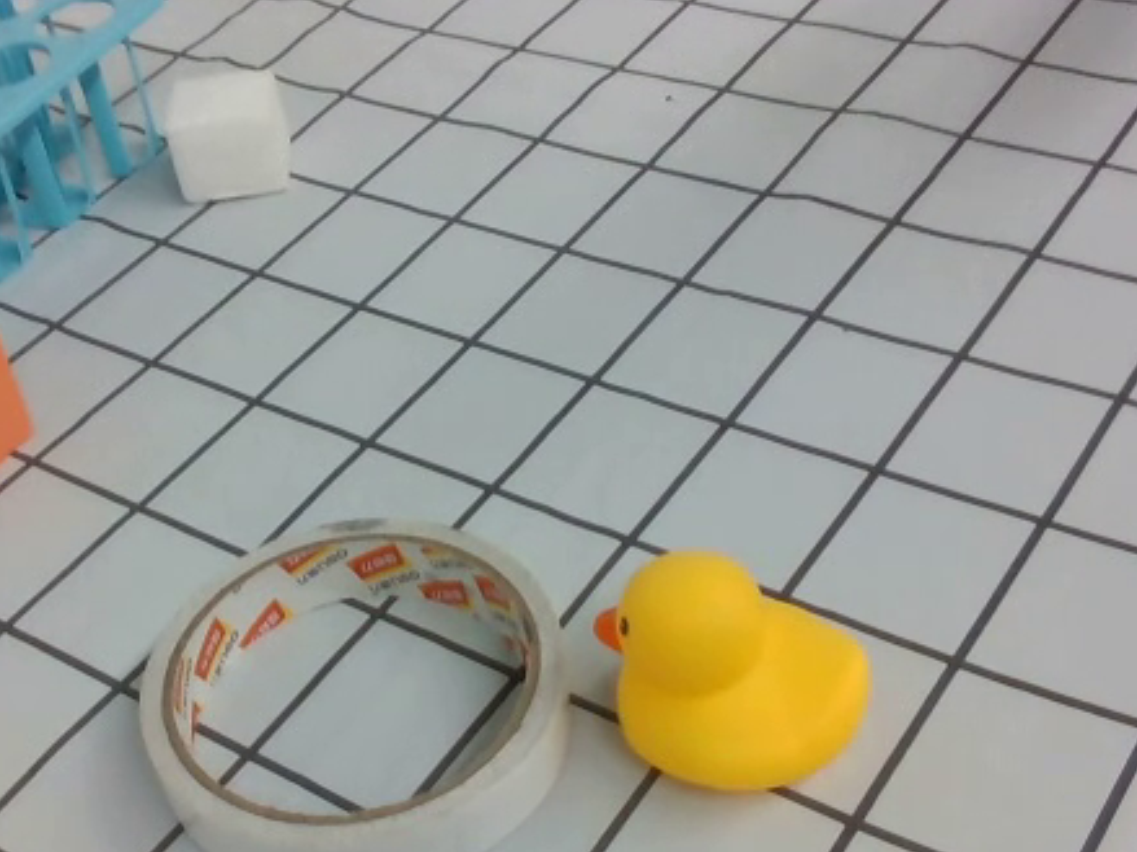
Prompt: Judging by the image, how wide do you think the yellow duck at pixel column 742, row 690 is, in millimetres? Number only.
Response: 52

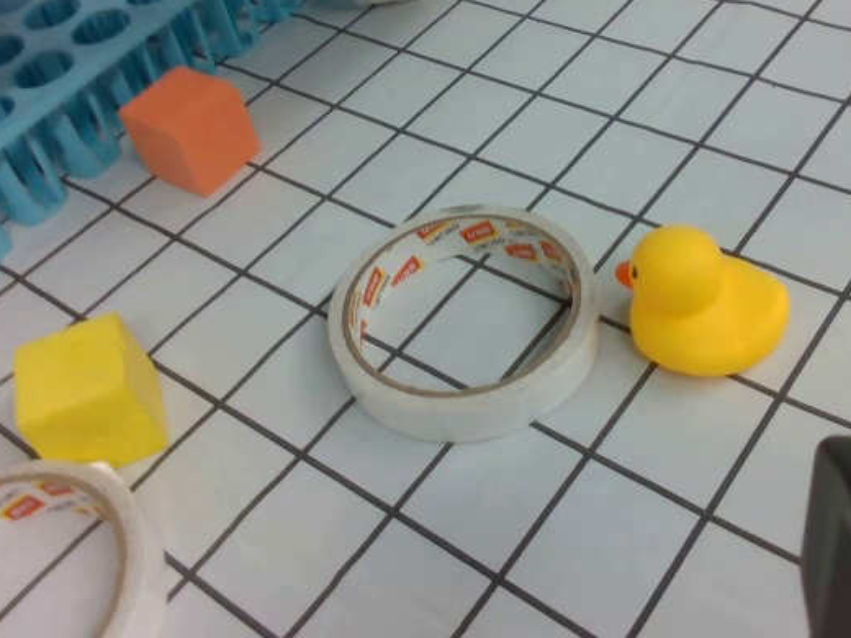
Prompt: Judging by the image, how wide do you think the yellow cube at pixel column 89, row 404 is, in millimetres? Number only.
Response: 50

